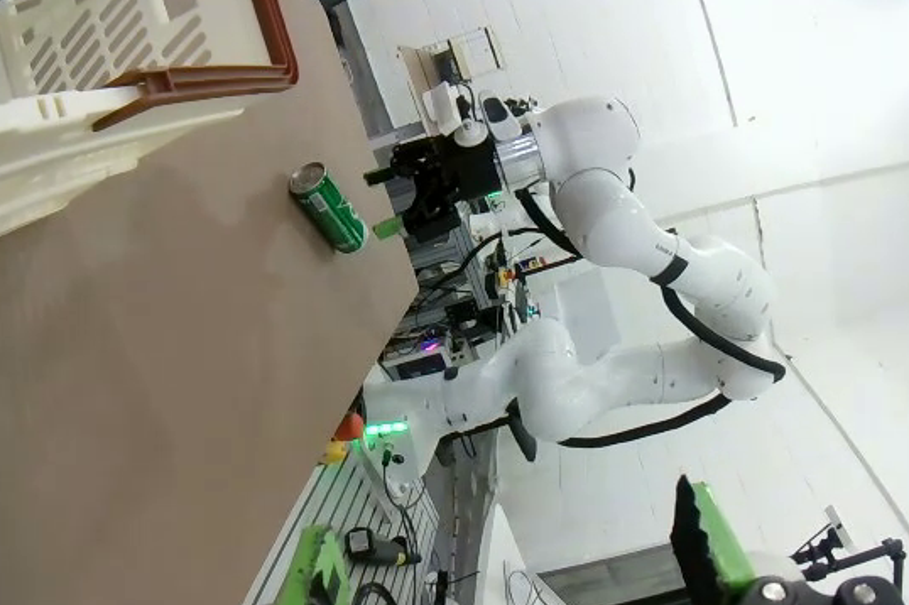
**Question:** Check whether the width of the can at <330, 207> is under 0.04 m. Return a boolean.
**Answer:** false

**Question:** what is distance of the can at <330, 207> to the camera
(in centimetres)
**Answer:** Somewhere near 73.9 cm.

